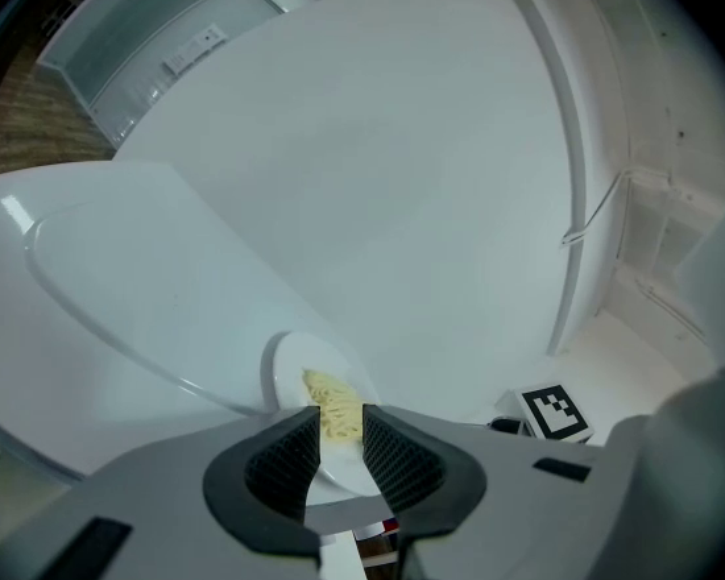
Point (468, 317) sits 58.9cm from the camera.
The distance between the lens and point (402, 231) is 38.4cm.
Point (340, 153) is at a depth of 28.6cm.
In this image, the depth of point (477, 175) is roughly 38.4cm.
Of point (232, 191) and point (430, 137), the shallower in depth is point (232, 191).
